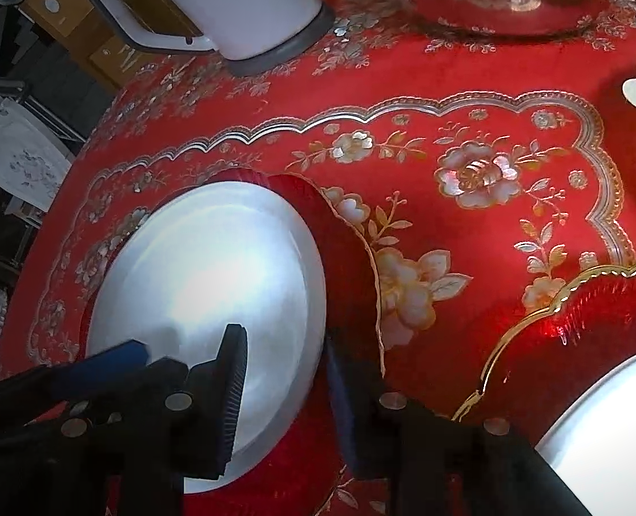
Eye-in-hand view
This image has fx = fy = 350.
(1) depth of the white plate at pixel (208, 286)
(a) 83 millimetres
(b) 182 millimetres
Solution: b
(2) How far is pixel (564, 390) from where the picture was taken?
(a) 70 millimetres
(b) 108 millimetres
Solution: b
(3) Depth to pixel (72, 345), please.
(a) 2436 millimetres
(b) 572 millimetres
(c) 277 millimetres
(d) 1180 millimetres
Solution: c
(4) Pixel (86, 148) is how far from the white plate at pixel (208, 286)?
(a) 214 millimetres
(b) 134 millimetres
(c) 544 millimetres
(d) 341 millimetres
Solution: c
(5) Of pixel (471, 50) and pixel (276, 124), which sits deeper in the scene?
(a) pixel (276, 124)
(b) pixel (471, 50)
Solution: a
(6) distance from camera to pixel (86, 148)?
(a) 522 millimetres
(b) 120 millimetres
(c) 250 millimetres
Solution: a
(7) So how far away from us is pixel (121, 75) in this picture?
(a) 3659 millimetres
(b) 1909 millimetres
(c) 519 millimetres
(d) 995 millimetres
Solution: d
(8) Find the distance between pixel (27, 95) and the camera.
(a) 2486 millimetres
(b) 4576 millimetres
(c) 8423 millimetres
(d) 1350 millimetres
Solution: d
